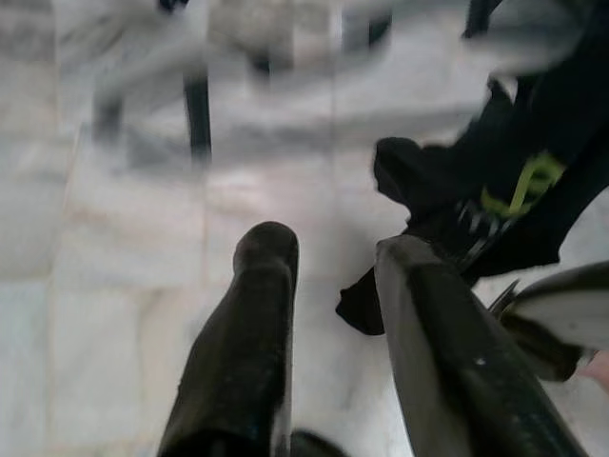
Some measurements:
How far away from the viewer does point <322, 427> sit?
64.2 centimeters.
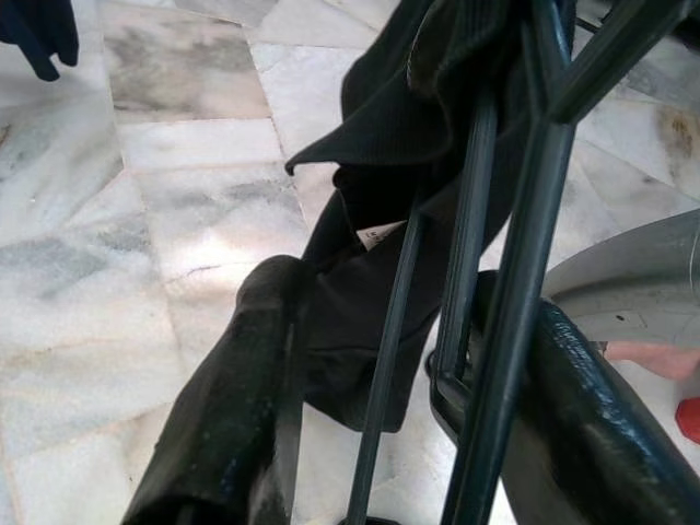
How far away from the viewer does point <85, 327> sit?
72.3 centimeters.
